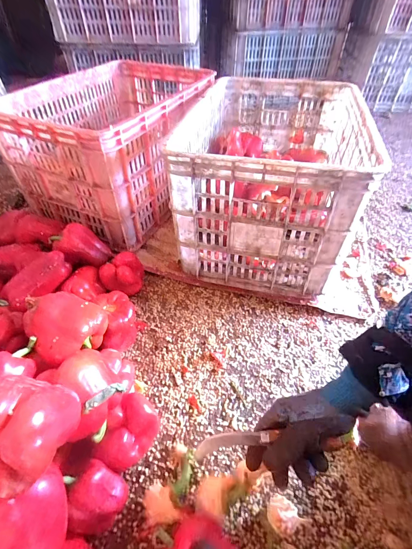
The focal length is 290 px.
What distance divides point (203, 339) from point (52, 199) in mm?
499

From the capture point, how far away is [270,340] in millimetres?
568

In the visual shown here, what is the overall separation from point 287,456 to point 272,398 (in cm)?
15.2

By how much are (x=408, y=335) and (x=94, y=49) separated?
1375 mm

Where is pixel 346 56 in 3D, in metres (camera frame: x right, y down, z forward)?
(0.698, -1.081, 1.428)

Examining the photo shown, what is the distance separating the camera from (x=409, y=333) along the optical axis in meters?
0.341

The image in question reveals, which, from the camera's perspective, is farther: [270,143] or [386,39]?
[386,39]

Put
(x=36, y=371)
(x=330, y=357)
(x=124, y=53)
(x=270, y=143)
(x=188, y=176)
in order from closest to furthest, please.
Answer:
(x=36, y=371)
(x=188, y=176)
(x=330, y=357)
(x=270, y=143)
(x=124, y=53)

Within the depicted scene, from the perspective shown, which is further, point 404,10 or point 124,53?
point 404,10

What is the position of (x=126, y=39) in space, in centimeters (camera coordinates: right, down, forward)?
(-29.5, -86.8, 106.2)

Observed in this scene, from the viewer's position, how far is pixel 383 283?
65.5cm

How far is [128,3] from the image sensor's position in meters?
1.005

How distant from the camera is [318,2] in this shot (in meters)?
1.192

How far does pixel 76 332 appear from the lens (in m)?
0.409

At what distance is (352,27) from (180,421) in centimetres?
182.2

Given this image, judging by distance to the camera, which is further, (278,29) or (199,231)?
(278,29)

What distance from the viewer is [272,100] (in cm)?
80.2

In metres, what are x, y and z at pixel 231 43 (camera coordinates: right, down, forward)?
(0.117, -1.077, 1.342)

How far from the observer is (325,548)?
1.208ft

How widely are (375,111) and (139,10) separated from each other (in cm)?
109.5

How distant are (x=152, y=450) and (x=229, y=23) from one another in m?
1.545

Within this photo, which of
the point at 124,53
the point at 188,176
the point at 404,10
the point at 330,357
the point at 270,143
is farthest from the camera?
the point at 404,10

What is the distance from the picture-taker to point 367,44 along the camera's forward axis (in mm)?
1327
